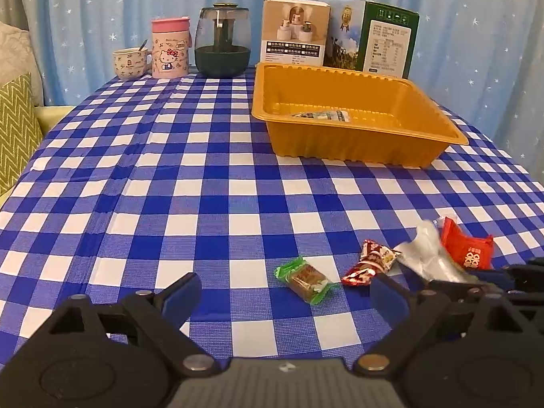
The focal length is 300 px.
> Now find how far the pink cup at (171, 48) is from the dark jar at (223, 41).
The pink cup at (171, 48) lies at a distance from the dark jar at (223, 41) of about 0.116 meters.
> How wide is the small green candy at (305, 278) where the fingers would close on it?
The span of the small green candy at (305, 278) from edge to edge is 0.023 meters.
